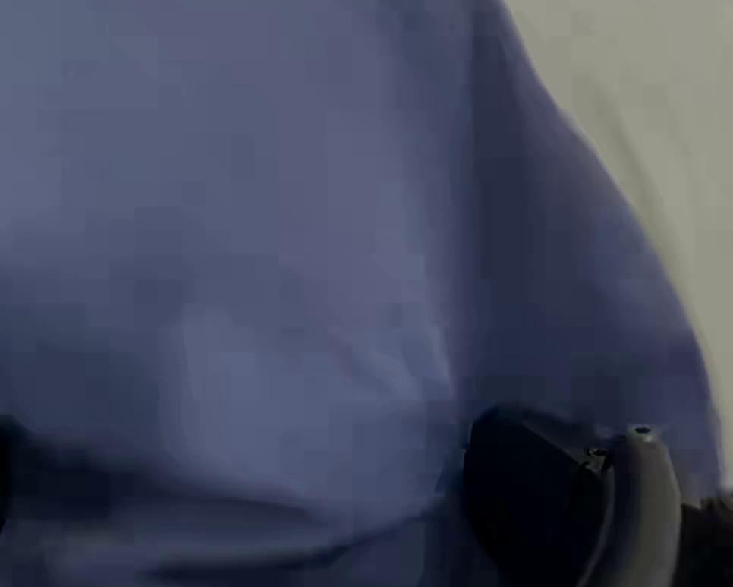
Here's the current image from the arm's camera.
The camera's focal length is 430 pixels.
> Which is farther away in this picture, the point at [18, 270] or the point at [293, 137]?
the point at [293, 137]
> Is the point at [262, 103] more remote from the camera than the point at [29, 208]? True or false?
true
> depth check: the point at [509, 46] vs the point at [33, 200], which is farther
the point at [509, 46]
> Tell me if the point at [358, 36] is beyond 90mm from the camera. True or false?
true
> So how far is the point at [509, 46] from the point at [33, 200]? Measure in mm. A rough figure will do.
184mm
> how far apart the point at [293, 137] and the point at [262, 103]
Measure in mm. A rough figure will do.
15mm
